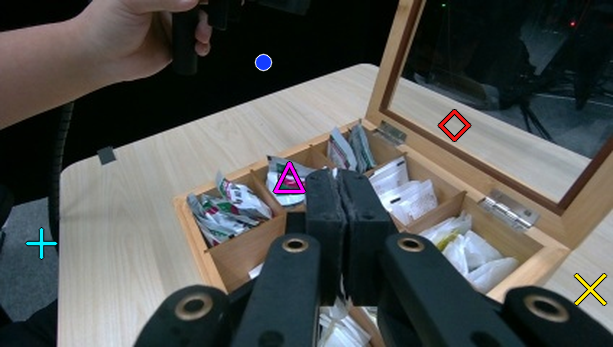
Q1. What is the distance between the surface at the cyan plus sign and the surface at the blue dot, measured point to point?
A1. Roughly 102.9 centimeters in a straight line.

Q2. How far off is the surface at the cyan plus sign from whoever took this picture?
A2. 112.3 centimeters, roughly.

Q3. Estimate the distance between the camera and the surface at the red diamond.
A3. Close to 29.6 centimeters.

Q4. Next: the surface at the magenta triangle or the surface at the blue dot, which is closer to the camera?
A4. It's the surface at the magenta triangle.

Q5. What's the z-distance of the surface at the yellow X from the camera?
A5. Somewhere near 27.2 centimeters.

